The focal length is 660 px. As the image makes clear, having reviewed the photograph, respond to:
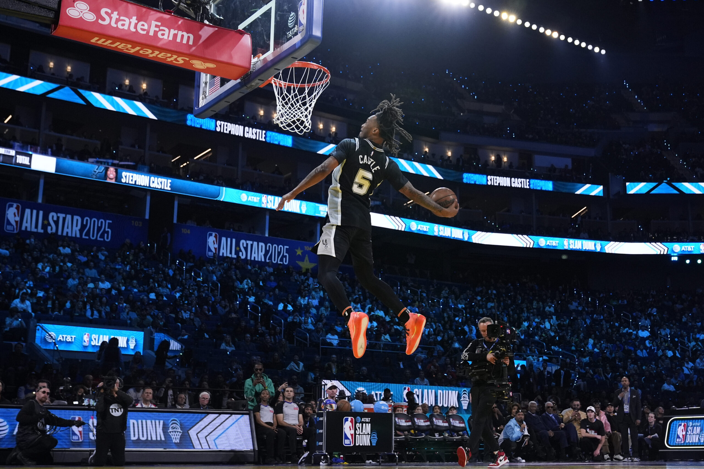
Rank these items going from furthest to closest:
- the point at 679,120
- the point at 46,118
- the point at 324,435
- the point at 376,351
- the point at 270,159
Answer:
the point at 679,120 > the point at 270,159 > the point at 46,118 > the point at 376,351 > the point at 324,435

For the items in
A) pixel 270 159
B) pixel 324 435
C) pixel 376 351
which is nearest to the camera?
pixel 324 435

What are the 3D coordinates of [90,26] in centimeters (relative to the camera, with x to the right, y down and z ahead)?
(-292, -233, 740)

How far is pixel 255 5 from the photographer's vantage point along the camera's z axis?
9.17 m

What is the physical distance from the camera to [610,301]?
3800 centimetres

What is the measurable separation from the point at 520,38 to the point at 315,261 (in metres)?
25.6

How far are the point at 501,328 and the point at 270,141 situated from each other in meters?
27.1

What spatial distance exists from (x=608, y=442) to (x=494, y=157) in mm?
28243

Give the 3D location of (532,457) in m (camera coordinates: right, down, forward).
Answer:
(4.56, 5.65, 16.72)

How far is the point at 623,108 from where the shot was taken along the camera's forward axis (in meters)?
47.2

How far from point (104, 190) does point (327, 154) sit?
1161cm

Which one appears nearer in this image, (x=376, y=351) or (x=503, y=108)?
(x=376, y=351)

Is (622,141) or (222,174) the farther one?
(622,141)

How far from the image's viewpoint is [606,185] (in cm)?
4312

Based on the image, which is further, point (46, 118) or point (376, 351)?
point (46, 118)

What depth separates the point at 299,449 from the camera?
14430 mm

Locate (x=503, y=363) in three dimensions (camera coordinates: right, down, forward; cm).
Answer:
(185, 158, 809)

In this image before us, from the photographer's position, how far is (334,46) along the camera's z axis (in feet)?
142

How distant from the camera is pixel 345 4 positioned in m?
42.8

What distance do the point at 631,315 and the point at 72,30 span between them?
34.8 metres

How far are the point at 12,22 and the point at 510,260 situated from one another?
31455mm

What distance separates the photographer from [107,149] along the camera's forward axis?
96.5ft

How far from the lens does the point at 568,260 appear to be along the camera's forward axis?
44.6m
